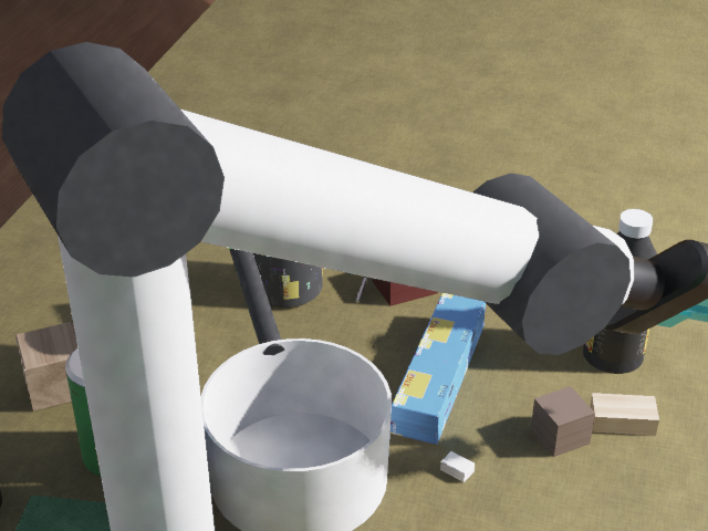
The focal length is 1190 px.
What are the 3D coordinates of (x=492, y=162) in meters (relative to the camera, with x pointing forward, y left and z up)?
(1.553, -0.180, 0.134)

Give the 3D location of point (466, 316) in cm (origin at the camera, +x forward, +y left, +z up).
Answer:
(123.9, -11.6, -5.3)

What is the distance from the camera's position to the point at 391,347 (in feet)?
4.12

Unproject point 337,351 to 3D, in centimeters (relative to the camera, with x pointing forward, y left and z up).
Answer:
(111.6, 1.5, -8.0)

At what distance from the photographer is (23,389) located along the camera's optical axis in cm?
120.3

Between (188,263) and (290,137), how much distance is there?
303mm

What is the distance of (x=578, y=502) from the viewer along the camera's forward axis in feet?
3.56

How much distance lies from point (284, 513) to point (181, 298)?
0.38 meters

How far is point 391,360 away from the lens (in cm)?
124.2

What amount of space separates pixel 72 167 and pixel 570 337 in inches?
16.06

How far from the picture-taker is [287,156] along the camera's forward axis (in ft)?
2.27

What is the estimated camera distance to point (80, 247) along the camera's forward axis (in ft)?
2.01

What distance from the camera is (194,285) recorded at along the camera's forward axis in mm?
1342

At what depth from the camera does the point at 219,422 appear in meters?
1.11

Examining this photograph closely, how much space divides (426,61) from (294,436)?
805 millimetres

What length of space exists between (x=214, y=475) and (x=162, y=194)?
0.49 meters

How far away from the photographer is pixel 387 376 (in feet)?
4.01
